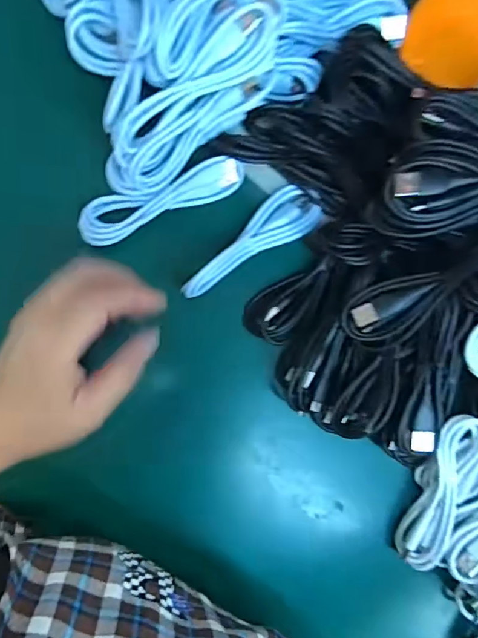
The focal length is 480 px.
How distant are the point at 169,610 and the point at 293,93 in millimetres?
341

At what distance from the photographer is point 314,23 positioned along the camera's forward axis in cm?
36.5

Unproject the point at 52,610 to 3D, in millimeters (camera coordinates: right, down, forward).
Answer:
(-86, 136, 198)

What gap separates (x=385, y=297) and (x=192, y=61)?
0.186m

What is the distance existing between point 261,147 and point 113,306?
154 millimetres

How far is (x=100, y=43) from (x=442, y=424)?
329mm

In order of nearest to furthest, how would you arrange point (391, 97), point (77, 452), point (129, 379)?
point (129, 379) → point (391, 97) → point (77, 452)

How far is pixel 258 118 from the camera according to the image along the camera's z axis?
1.178 ft

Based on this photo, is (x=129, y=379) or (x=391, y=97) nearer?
(x=129, y=379)

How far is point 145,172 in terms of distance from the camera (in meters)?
0.334

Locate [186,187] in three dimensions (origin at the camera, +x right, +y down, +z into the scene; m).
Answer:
(-0.039, -0.085, 0.344)

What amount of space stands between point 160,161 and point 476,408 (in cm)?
27.0

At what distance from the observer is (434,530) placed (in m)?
0.337

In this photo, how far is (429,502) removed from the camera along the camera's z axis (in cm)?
33.9

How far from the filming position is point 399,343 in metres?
0.327

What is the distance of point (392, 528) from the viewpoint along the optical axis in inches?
14.05

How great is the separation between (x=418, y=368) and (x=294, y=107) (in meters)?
0.191

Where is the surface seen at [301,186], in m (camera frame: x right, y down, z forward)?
(0.039, -0.086, 0.360)

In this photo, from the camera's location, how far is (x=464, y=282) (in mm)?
314

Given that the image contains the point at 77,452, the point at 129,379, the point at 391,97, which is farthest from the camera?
the point at 77,452

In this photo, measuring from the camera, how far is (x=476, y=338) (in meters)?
0.325

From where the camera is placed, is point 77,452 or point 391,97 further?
point 77,452
